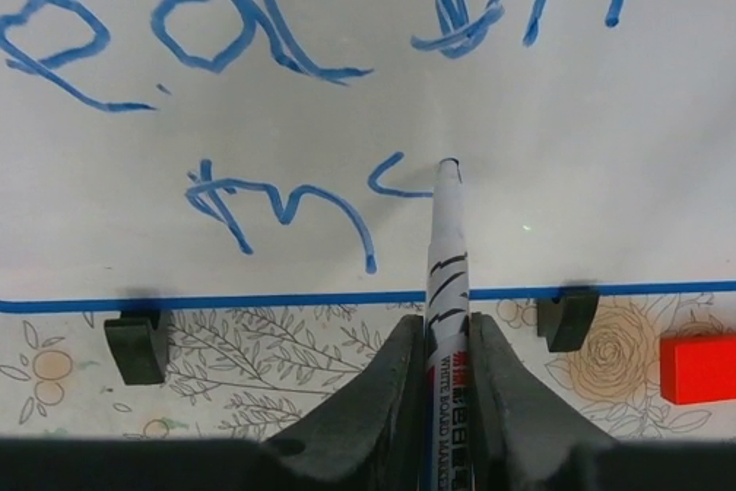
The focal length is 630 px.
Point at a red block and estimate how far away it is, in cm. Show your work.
Pixel: (716, 368)
Endpoints: (719, 336), (724, 399)
Size in the image = sqrt((724 - 719)^2 + (399 - 336)^2) = 63 px
Real size: about 2.6 cm
Depth = focal length * real size / size in the image = 630 * 2.6 / 63 = 26.0 cm
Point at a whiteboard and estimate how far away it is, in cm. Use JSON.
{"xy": [162, 85], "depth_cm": 14.9}
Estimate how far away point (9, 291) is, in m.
0.195
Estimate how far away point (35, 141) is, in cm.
15.5
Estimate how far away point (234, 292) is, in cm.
21.2
